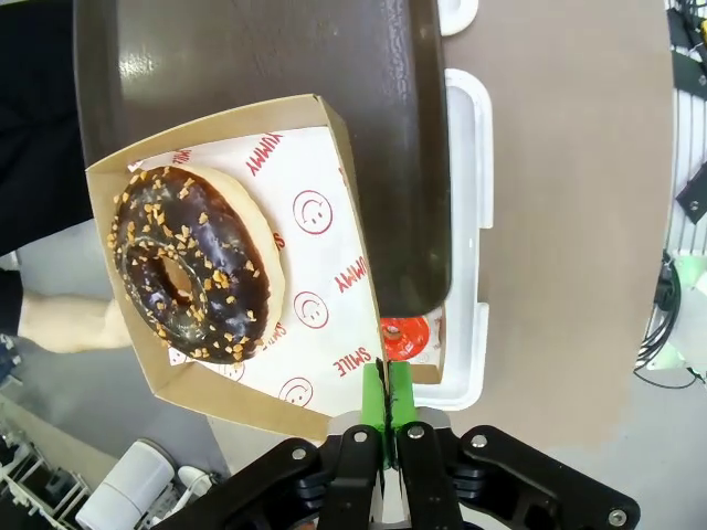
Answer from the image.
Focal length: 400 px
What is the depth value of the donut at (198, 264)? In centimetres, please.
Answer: It's roughly 13.8 centimetres from the lens.
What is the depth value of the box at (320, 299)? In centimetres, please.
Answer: It's roughly 15.4 centimetres from the lens.
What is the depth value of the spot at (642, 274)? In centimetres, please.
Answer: It's roughly 43.3 centimetres from the lens.
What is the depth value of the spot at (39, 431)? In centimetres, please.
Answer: It's roughly 333.4 centimetres from the lens.
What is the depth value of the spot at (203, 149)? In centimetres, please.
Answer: It's roughly 14.9 centimetres from the lens.
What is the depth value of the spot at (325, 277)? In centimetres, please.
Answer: It's roughly 15.0 centimetres from the lens.
